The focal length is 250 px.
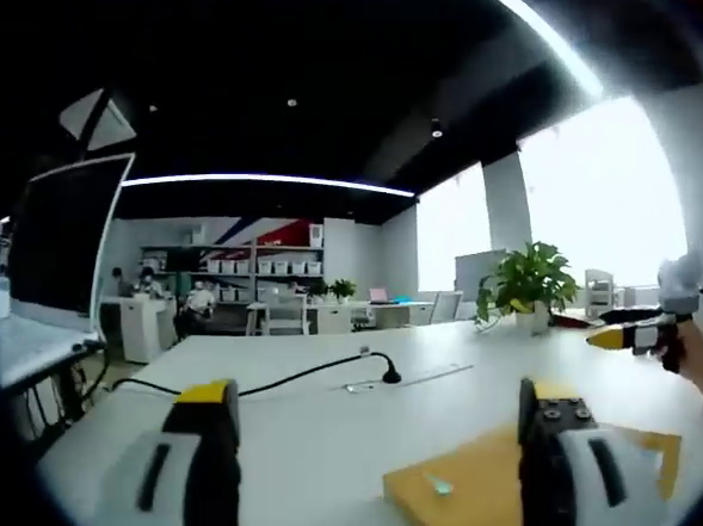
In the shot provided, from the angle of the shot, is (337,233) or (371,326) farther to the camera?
(337,233)

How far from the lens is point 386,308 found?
3.461 meters

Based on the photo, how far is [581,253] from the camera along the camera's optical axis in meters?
1.637

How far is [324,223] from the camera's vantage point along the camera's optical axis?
5.459 meters

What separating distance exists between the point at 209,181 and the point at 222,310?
2448 mm

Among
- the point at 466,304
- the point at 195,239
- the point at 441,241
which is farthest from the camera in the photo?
the point at 195,239

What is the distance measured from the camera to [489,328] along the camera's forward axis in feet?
3.128

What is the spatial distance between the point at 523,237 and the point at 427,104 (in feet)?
6.032

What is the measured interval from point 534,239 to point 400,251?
2.994 meters

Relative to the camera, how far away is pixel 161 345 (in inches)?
100.41

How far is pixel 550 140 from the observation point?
1.865 metres

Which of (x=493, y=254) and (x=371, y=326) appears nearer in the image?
(x=493, y=254)

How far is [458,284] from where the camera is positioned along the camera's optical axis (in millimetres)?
2960

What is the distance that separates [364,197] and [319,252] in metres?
1.489

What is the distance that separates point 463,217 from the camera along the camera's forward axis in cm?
331.1

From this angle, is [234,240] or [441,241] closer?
[441,241]

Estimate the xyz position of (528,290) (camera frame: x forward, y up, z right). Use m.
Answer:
(0.746, -0.092, 0.637)

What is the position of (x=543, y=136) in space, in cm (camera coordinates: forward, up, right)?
(194.9, 148.3, 211.1)

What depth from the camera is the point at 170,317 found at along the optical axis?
289.1cm

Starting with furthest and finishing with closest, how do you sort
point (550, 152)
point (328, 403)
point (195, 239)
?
point (195, 239) → point (550, 152) → point (328, 403)

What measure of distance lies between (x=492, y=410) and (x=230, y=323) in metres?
4.969

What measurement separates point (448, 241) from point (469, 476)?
381.0 cm

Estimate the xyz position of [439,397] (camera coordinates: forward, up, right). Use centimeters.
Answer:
(34.7, -21.7, 14.0)
